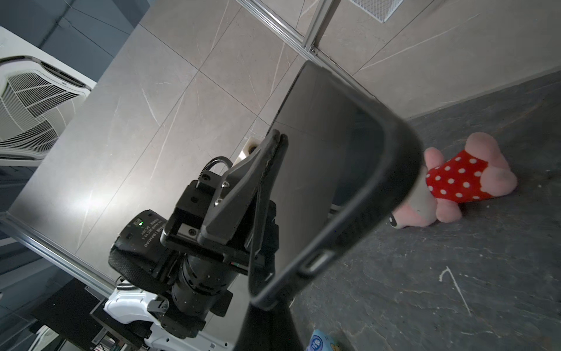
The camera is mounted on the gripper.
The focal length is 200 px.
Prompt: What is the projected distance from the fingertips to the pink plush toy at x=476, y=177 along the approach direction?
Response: 21 centimeters

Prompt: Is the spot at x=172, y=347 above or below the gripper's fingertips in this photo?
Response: below

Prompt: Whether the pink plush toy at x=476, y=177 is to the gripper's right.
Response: yes

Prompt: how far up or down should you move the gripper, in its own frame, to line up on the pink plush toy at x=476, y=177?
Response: 5 centimeters down

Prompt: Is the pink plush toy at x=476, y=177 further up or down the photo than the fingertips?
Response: up

